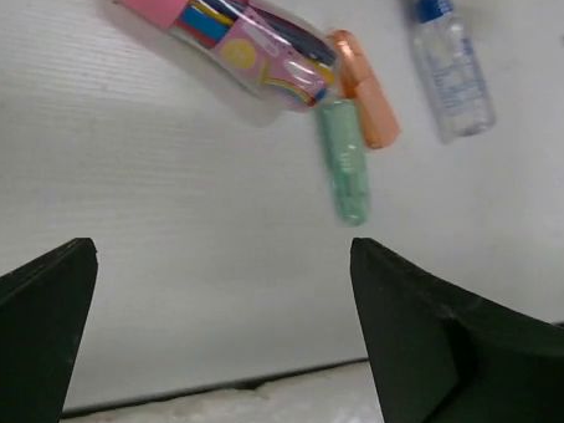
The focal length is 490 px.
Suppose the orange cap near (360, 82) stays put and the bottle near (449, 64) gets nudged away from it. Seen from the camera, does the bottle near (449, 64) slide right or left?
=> right
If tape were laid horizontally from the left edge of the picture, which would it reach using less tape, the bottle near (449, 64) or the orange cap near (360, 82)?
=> the orange cap
